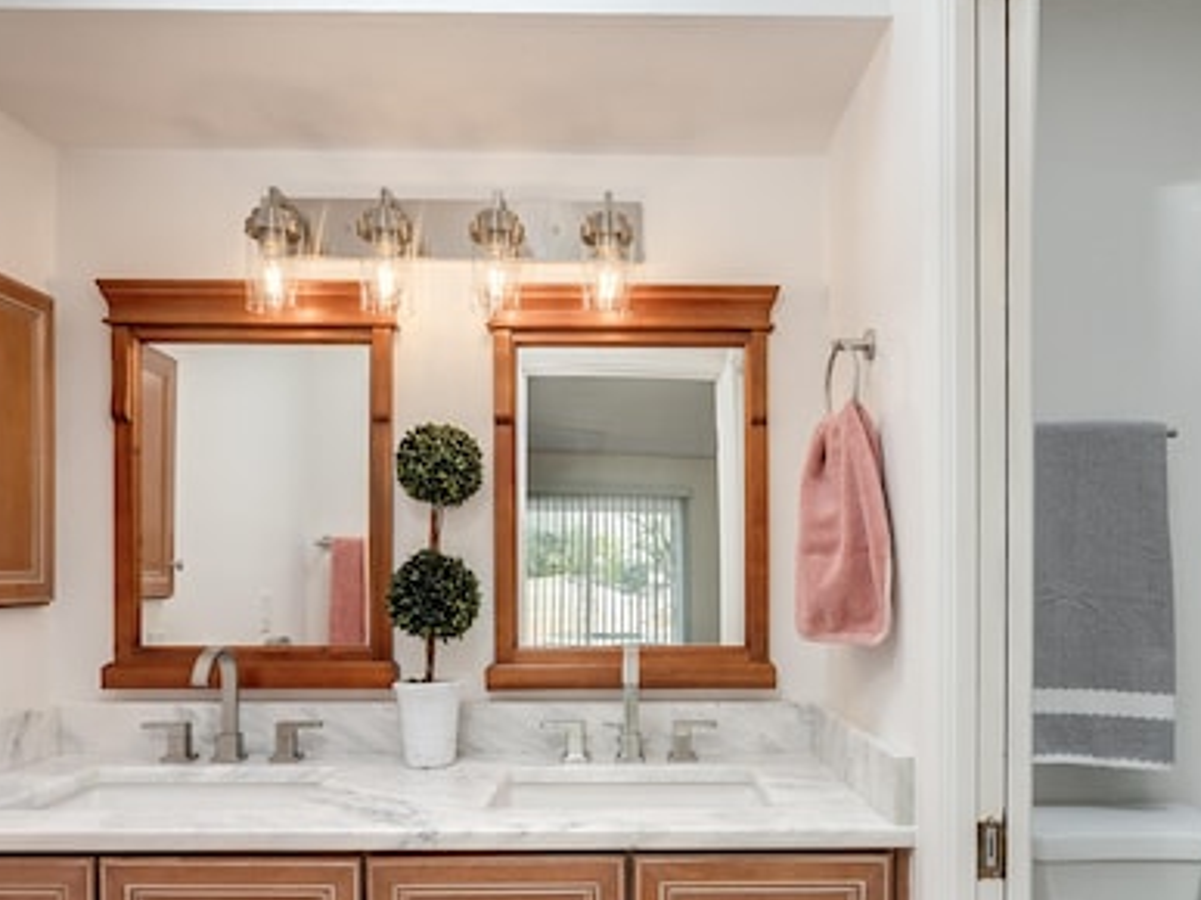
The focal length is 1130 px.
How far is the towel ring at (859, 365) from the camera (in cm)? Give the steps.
Edges: (874, 329), (827, 410)
Physical size ≈ 16.9 cm
Apparent size = sqrt((874 - 827)^2 + (410 - 329)^2) = 94 px
Depth = focal length * physical size / apparent size = 1130 * 16.9 / 94 = 203.2 cm
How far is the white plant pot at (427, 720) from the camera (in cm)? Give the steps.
Edges: (427, 680), (427, 769)
Physical size ≈ 17.8 cm
Apparent size = 769 - 680 = 89 px
Depth = focal length * physical size / apparent size = 1130 * 17.8 / 89 = 226.0 cm
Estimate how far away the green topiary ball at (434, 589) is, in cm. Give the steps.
Edges: (387, 594), (481, 594)
Physical size ≈ 19.1 cm
Apparent size = 481 - 387 = 94 px
Depth = focal length * physical size / apparent size = 1130 * 19.1 / 94 = 229.6 cm
